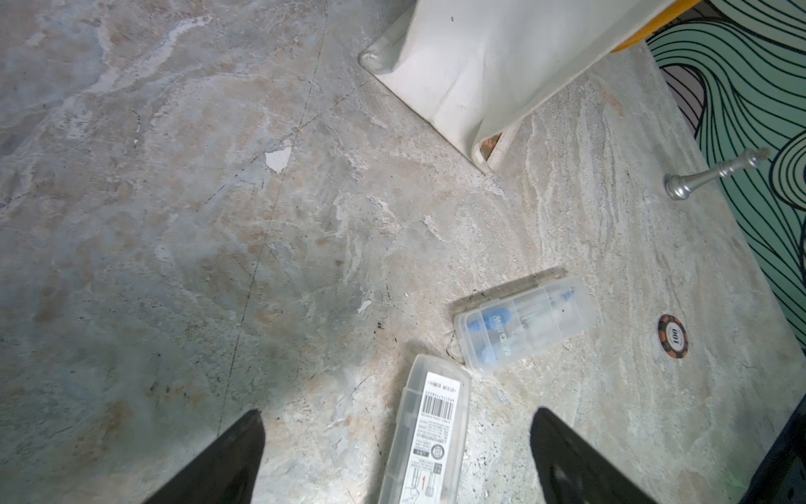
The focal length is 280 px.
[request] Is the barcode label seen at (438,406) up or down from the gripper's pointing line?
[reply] Down.
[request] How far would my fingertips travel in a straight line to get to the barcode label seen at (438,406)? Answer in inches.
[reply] 3.6 in.
